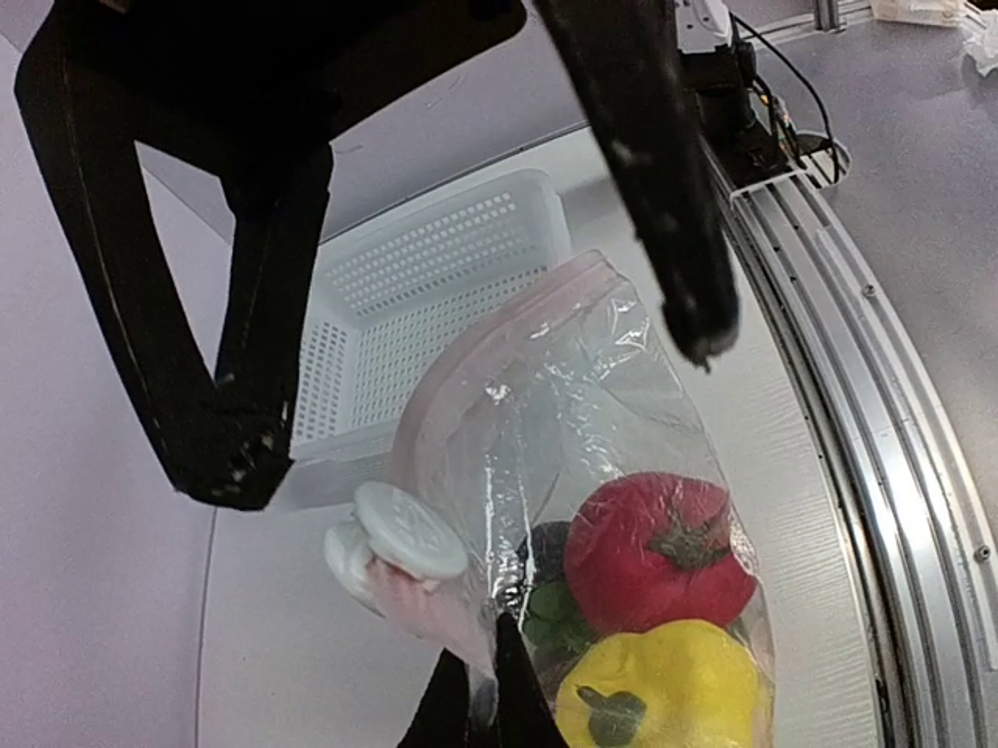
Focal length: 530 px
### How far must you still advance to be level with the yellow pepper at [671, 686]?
2.0 centimetres along the approach axis.

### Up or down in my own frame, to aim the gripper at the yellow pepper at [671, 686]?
Go down.

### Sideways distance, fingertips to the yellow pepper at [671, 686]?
5.9 centimetres to the right, roughly.

